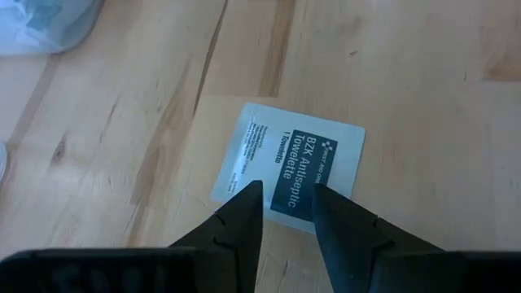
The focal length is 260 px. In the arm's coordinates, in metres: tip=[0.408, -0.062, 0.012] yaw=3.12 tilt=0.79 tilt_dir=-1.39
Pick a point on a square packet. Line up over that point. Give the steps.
Square packet: pixel (280, 213)
Spot straight below the gripper: (288, 197)
Error right in the picture ≈ -0.003 m
Error up in the picture ≈ -0.007 m
Picture right, in the arm's axes = (cos(yaw), sin(yaw)) = (cos(3.12), sin(3.12)) = (-1.000, 0.022)
Picture up, in the arm's axes = (-sin(yaw), cos(yaw)) = (-0.022, -1.000)
Move = error right × picture right + error up × picture up = -0.003 × (-1.000, 0.022) + (-0.007) × (-0.022, -1.000) = (0.003, 0.007) m
Goal = tip + move = (0.408, -0.062) + (0.003, 0.007) = (0.411, -0.055) m
Distance to move = √(0.003² + 0.007²) = 0.008 m
Lined up before moving (within 0.02 m)? 0.008 < 0.02, so yes
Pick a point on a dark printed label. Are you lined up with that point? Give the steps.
Dark printed label: pixel (290, 166)
Spot straight below the gripper: (288, 197)
Error right in the picture ≈ 0.002 m
Error up in the picture ≈ 0.014 m
Picture right, in the arm's axes = (cos(yaw), sin(yaw)) = (cos(3.12), sin(3.12)) = (-1.000, 0.022)
Picture up, in the arm's axes = (-sin(yaw), cos(yaw)) = (-0.022, -1.000)
Move = error right × picture right + error up × picture up = 0.002 × (-1.000, 0.022) + 0.014 × (-0.022, -1.000) = (-0.002, -0.014) m
Goal = tip + move = (0.408, -0.062) + (-0.002, -0.014) = (0.406, -0.076) m
Distance to move = √((-0.002)² + (-0.014)²) = 0.014 m
Lined up (within 0.02 m)? 0.014 < 0.02, so yes
